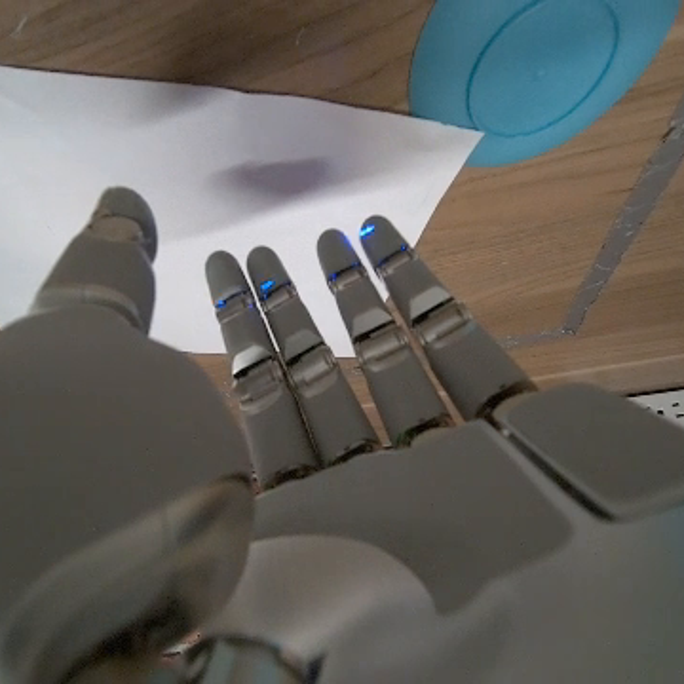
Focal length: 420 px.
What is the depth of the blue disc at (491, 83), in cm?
18.2
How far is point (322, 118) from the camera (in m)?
0.186
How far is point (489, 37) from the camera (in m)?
0.158
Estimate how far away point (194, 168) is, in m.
0.203
